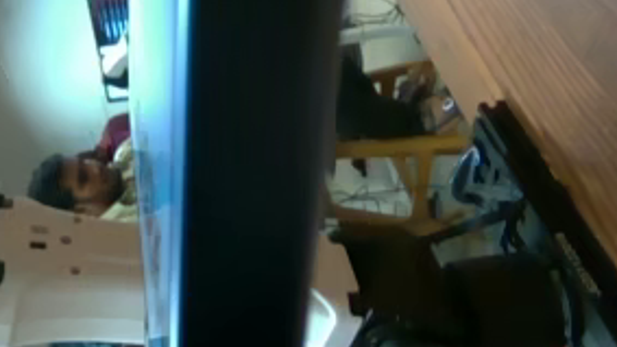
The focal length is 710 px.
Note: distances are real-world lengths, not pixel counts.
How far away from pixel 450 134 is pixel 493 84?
1833 mm

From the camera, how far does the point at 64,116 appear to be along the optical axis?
150.27 inches

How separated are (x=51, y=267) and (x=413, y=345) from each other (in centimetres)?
18.9

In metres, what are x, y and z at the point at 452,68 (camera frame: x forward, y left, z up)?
(0.637, -0.121, 0.091)

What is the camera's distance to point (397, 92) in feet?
8.04

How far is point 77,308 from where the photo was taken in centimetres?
32.3

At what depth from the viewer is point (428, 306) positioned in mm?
394

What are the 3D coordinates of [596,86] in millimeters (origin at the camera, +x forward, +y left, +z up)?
(438, -163, 51)

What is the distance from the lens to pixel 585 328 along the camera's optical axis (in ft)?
1.42

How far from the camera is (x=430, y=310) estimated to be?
0.39 meters

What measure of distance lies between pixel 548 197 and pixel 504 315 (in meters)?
0.10

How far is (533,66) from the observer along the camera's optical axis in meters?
0.51

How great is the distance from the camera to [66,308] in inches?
12.62

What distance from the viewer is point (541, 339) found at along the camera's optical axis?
0.43 meters

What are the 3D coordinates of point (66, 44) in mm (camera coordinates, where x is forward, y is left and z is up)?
(3612, 1292, 687)

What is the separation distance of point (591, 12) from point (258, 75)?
423 millimetres
